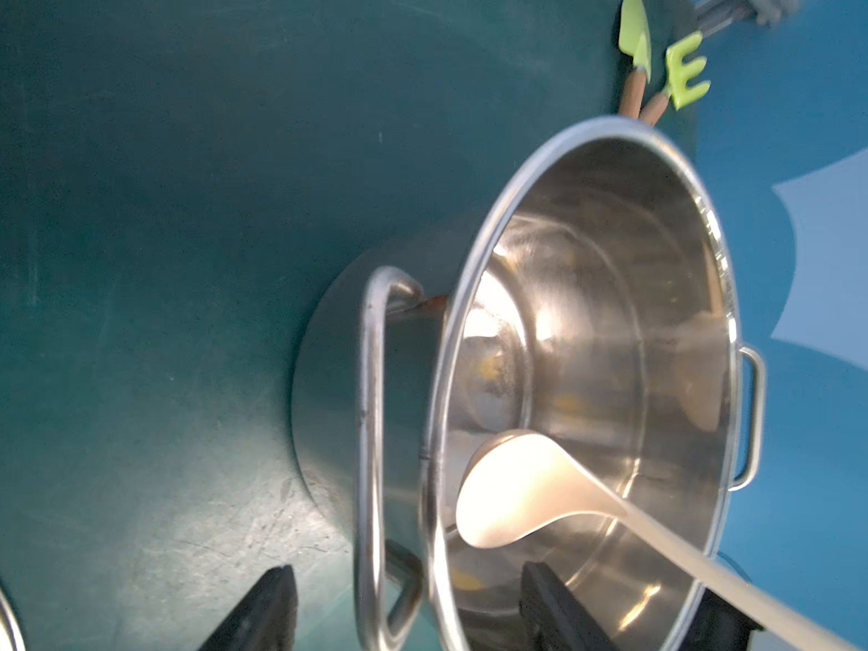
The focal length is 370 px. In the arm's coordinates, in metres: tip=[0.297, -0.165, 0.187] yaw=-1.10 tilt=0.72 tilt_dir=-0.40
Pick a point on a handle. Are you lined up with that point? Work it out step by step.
Handle: pixel (378, 302)
Going straight down, the gripper lands at: (263, 416)
Offset right in the image ~ -0.006 m (measured parallel to the ground, though from here the point appears right of the landing spot)
Offset up in the image ~ 0.059 m
Image right, in the arm's axes = (cos(yaw), sin(yaw)) = (cos(-1.10), sin(-1.10)) = (0.454, -0.891)
Image up, in the arm's axes = (-sin(yaw), cos(yaw)) = (0.891, 0.454)
Move = offset right * image right + offset up * image up = -0.006 * (0.454, -0.891) + 0.059 * (0.891, 0.454) = (0.050, 0.032) m
Target = tip + move = (0.297, -0.165) + (0.050, 0.032) = (0.347, -0.133) m
Distance to move = sqrt(0.050**2 + 0.032**2) = 0.059 m
Lined up (within 0.02 m)? 0.059 >= 0.02, so no
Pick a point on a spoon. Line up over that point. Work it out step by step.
Spoon: pixel (525, 484)
Going straight down, the gripper lands at: (263, 416)
Offset right in the image ~ 0.122 m
Offset up in the image ~ -0.033 m
Image right, in the arm's axes = (cos(yaw), sin(yaw)) = (cos(-1.10), sin(-1.10)) = (0.454, -0.891)
Image up, in the arm's axes = (-sin(yaw), cos(yaw)) = (0.891, 0.454)
Move = offset right * image right + offset up * image up = 0.122 * (0.454, -0.891) + (-0.033) * (0.891, 0.454) = (0.026, -0.124) m
Target = tip + move = (0.297, -0.165) + (0.026, -0.124) = (0.323, -0.289) m
Distance to move = sqrt(0.026**2 + (-0.124)**2) = 0.127 m
Lined up before the move (within 0.02 m)? 0.127 >= 0.02, so no
